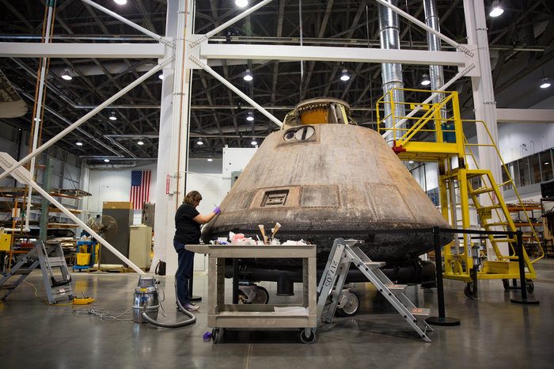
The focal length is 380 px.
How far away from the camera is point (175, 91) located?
9094 mm

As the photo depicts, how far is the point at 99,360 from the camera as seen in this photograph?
2852mm

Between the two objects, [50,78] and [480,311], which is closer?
[480,311]

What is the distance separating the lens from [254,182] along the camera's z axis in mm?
5438

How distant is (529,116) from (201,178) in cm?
967

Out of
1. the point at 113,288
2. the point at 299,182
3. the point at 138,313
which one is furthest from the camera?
the point at 113,288

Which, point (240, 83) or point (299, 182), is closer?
point (299, 182)

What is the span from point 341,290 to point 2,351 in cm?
310

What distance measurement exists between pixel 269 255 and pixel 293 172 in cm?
194

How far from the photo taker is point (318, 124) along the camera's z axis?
5.66 m

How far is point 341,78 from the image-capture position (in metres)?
14.9

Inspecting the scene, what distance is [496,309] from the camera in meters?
5.13

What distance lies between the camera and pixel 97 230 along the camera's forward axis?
12.5 m

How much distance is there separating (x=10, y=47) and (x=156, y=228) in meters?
5.59

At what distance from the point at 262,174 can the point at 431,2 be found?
10001mm

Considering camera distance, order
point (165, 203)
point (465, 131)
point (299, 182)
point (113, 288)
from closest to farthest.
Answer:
point (299, 182) < point (113, 288) < point (165, 203) < point (465, 131)

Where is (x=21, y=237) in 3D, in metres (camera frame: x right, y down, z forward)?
(-9.17, 1.89, 13.67)

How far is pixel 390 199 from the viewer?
15.9 feet

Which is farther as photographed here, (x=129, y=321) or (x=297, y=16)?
(x=297, y=16)

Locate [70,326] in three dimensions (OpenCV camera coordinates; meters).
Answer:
(-2.17, 1.50, 4.01)

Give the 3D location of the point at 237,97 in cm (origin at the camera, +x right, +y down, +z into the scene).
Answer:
(-197, -439, 1912)

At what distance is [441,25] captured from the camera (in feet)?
48.9

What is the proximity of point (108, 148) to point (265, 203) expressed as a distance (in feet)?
78.8
